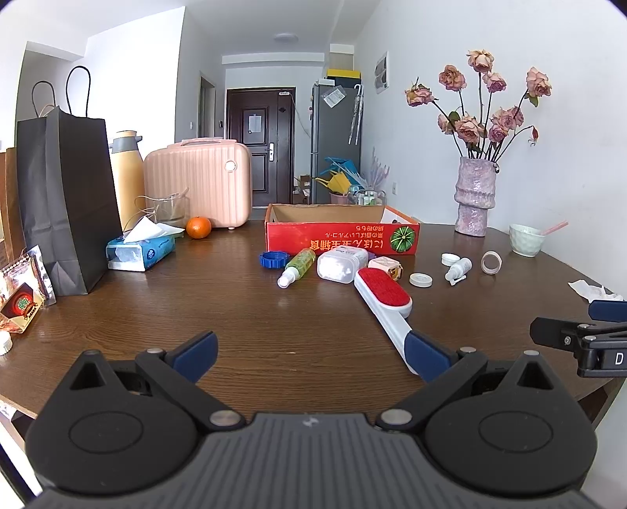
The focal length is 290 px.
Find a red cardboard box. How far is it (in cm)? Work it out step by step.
Location: (377, 228)
Endpoints: (265, 229), (419, 230)
Size in the image = √((419 - 265)² + (230 - 229)²) = 154 px
Physical size ≈ 32.0 cm
Depth = focal length × physical size / size in the image = 290 × 32.0 / 154 = 60.3 cm
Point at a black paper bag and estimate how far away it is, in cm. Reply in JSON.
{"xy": [66, 190], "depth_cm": 33.6}
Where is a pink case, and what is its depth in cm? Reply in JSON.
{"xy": [214, 166], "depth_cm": 70.2}
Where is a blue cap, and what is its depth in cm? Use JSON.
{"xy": [273, 259], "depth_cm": 55.5}
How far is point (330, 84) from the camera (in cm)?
287.3
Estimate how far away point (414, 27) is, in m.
1.42
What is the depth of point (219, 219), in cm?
75.8
